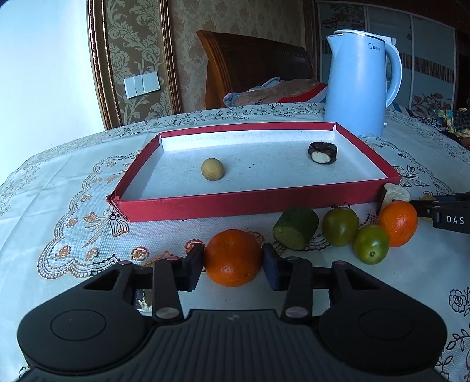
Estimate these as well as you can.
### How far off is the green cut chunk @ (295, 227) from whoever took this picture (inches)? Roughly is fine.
I'd estimate 6 inches.

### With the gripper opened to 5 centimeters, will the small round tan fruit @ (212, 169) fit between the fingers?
Yes.

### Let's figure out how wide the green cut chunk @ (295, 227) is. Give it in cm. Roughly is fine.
3 centimeters wide.

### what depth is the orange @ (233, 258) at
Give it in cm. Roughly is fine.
Approximately 13 centimeters.

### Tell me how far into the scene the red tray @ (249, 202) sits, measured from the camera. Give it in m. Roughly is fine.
0.21 meters from the camera.

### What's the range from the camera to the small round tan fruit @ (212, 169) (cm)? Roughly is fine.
About 26 centimeters from the camera.

